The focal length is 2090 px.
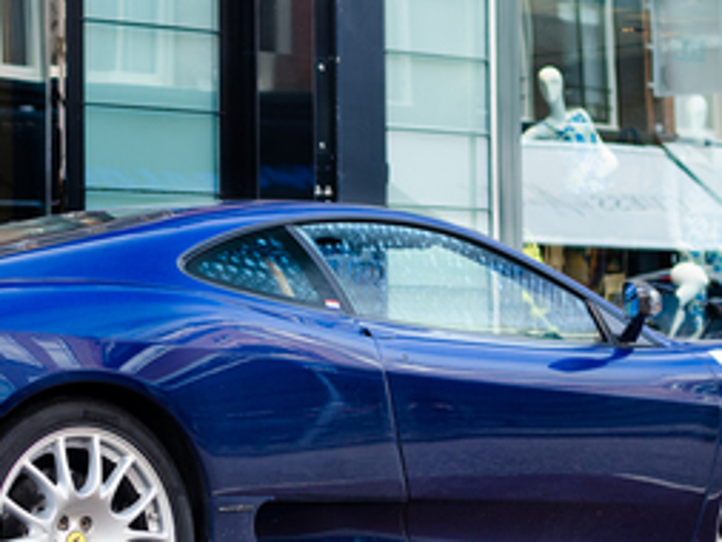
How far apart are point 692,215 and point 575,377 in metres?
8.29

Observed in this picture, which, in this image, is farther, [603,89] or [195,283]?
[603,89]

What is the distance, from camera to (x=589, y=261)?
13.9 m

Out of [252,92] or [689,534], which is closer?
[689,534]

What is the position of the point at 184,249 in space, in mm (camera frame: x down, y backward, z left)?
(-59, -5813, 492)

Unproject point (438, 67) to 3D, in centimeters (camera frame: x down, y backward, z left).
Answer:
(-128, -1320, -48)

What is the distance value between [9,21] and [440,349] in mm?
5952

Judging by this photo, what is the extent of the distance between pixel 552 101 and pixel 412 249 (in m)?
7.54

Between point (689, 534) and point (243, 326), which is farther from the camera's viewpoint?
point (689, 534)

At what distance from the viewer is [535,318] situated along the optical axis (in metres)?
6.59

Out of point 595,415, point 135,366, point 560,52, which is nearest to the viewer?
point 135,366

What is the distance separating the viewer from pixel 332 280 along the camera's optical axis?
610cm

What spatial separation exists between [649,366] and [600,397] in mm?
292

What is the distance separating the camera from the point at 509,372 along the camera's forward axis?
628 centimetres

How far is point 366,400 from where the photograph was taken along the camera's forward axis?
5.88 meters

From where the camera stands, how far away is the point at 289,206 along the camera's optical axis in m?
6.19

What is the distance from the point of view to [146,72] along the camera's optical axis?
12.0 meters

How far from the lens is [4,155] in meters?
11.3

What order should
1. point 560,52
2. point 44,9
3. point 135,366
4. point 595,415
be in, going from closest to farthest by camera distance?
point 135,366
point 595,415
point 44,9
point 560,52

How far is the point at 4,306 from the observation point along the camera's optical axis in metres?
5.27

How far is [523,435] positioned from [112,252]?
4.57 feet

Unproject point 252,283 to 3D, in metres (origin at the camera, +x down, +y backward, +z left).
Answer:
(0.04, -5.91, 0.31)

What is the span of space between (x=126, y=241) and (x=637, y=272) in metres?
8.78
